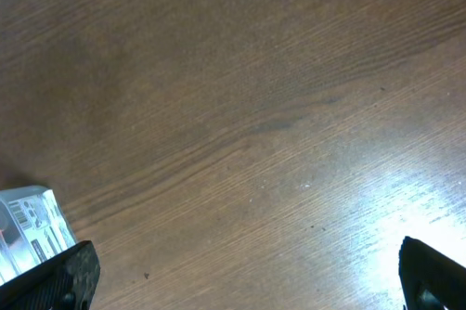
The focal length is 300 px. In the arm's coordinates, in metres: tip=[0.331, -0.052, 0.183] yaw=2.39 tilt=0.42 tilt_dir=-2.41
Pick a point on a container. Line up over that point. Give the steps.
Container: pixel (15, 213)
Going straight down, the gripper lands at: (229, 184)
Gap right in the picture ≈ -0.156 m
Gap up in the picture ≈ -0.015 m
Picture right, in the arm's axes = (cos(yaw), sin(yaw)) = (cos(2.39), sin(2.39)) = (-0.731, 0.683)
Picture up, in the arm's axes = (-sin(yaw), cos(yaw)) = (-0.683, -0.731)
Move = gap right × picture right + gap up × picture up = -0.156 × (-0.731, 0.683) + (-0.015) × (-0.683, -0.731) = (0.124, -0.096) m
Goal = tip + move = (0.331, -0.052) + (0.124, -0.096) = (0.455, -0.148) m
Distance to move = √(0.124² + (-0.096)²) = 0.157 m
Lined up to begin with (within 0.02 m)? 0.157 ≥ 0.02, so no
